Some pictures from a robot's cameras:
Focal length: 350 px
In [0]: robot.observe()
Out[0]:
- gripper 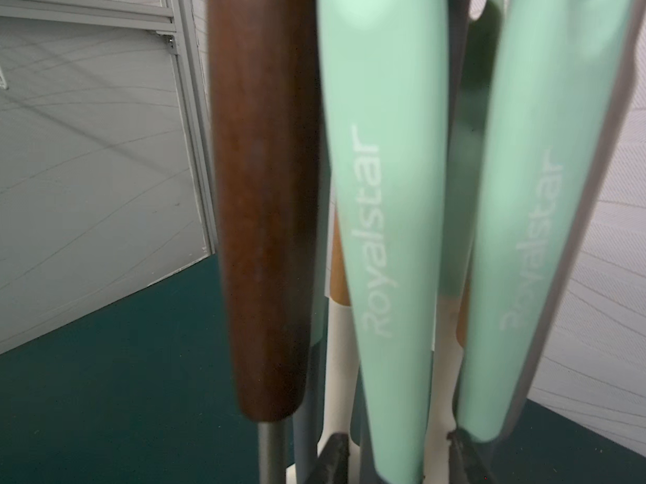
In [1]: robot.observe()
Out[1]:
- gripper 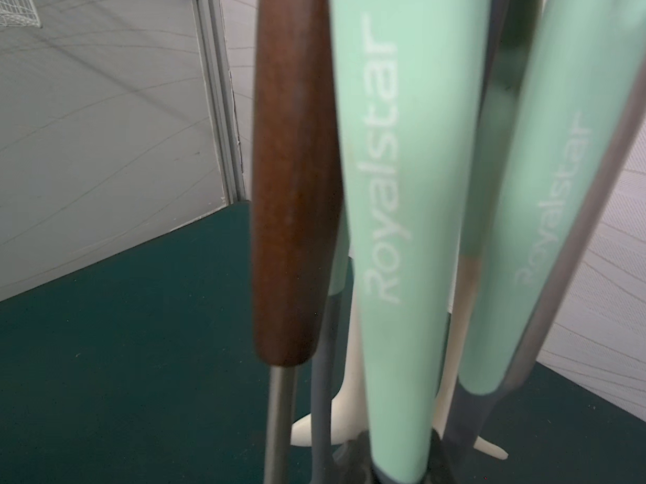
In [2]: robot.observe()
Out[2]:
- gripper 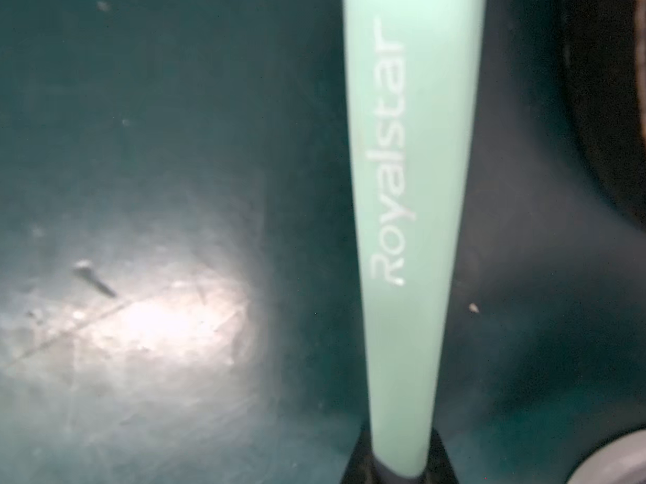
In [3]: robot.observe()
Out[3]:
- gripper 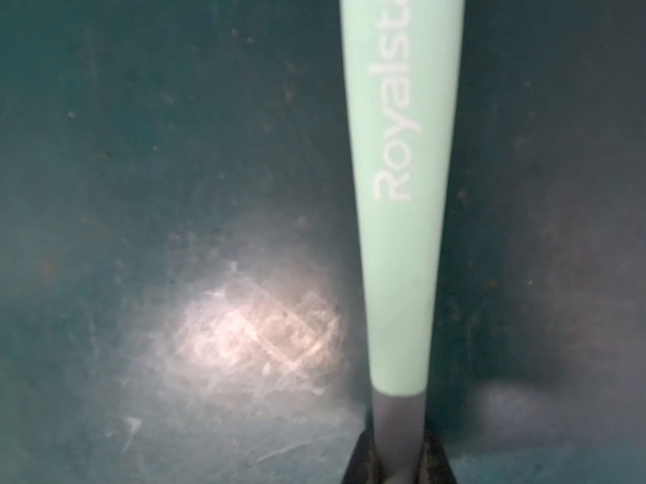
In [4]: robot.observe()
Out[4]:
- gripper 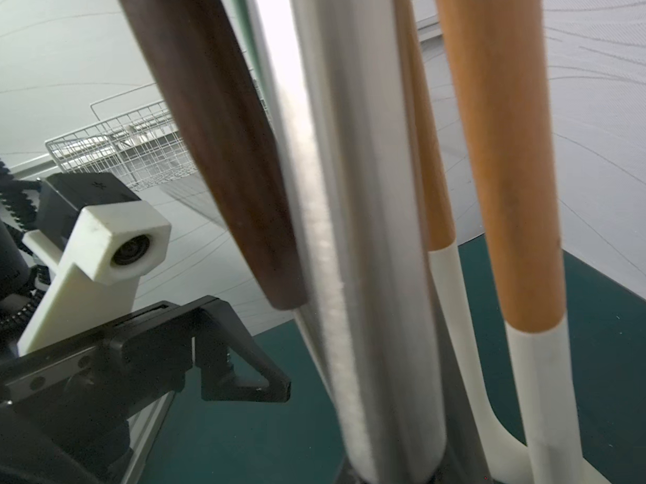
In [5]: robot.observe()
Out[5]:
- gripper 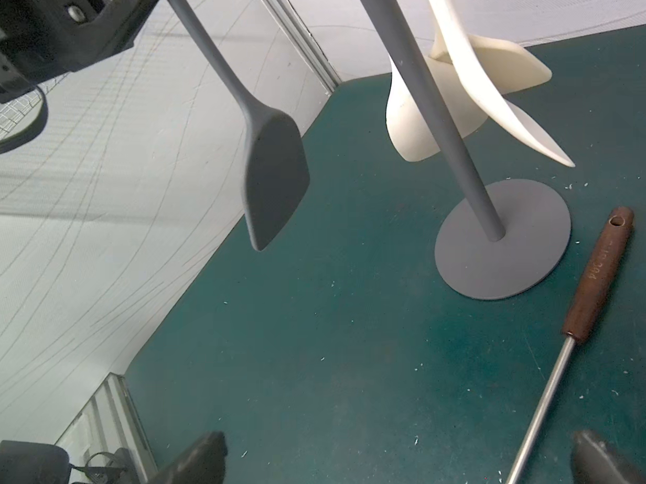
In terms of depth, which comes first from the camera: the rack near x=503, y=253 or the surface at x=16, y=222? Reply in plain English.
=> Out of the rack near x=503, y=253 and the surface at x=16, y=222, closest to the camera is the rack near x=503, y=253.
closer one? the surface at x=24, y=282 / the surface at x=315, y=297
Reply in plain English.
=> Depth-wise, of the surface at x=24, y=282 and the surface at x=315, y=297, the nearer is the surface at x=315, y=297.
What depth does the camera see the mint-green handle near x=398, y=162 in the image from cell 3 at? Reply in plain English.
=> The estimated depth of the mint-green handle near x=398, y=162 in the image from cell 3 from the camera is 6.0 cm.
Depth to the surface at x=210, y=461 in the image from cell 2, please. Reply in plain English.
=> The surface at x=210, y=461 in the image from cell 2 sits 9.7 cm from the camera.
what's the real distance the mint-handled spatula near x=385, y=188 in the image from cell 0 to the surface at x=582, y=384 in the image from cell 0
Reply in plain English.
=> The segment joining the mint-handled spatula near x=385, y=188 in the image from cell 0 and the surface at x=582, y=384 in the image from cell 0 has a length of 50.8 cm.
